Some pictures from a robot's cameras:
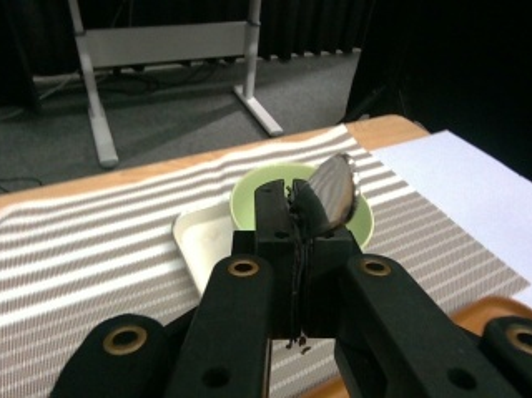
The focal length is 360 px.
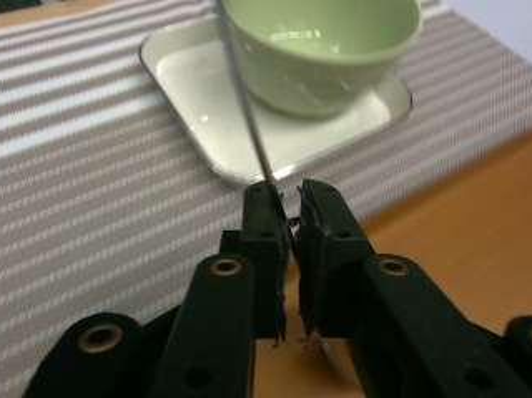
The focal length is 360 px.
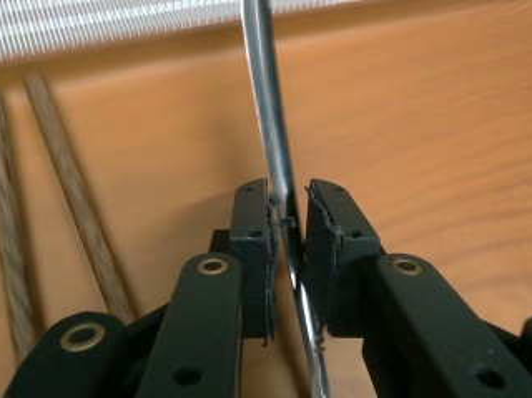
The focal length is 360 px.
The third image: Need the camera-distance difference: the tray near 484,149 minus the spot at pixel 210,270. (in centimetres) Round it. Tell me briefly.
Something like 9 centimetres.
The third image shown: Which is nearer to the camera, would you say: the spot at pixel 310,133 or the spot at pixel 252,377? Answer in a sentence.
The spot at pixel 252,377 is closer to the camera.
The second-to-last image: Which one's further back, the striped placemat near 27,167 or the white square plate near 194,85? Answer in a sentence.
My answer is the white square plate.
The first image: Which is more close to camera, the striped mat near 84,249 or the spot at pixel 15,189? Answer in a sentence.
That's the striped mat near 84,249.
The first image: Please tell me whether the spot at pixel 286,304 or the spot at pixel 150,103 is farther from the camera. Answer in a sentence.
The spot at pixel 150,103 is further.
